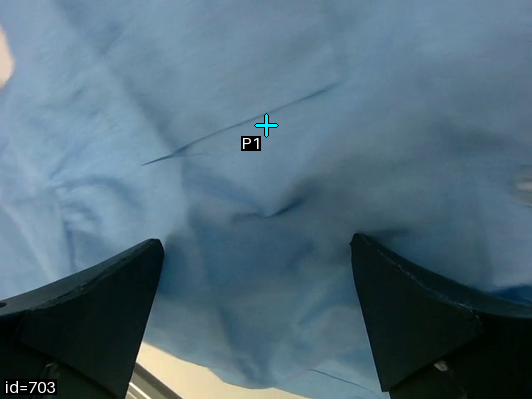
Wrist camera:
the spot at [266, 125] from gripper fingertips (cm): 5
